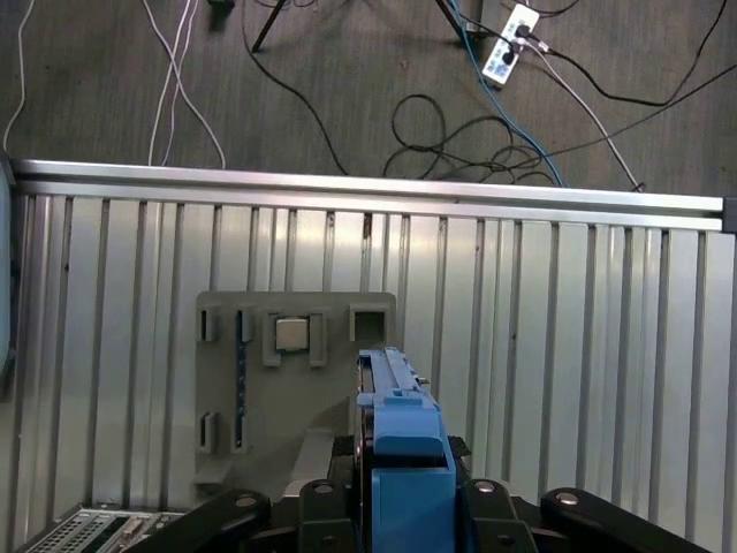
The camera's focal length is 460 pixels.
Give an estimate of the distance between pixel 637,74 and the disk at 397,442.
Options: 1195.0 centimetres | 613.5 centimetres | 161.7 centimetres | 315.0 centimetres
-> 161.7 centimetres
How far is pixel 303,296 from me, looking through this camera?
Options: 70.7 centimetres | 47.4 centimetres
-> 47.4 centimetres
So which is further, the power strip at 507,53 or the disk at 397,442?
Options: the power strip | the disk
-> the power strip
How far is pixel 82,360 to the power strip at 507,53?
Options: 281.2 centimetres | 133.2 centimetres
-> 133.2 centimetres
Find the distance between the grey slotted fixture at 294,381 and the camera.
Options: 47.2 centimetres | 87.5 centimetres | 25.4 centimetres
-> 47.2 centimetres
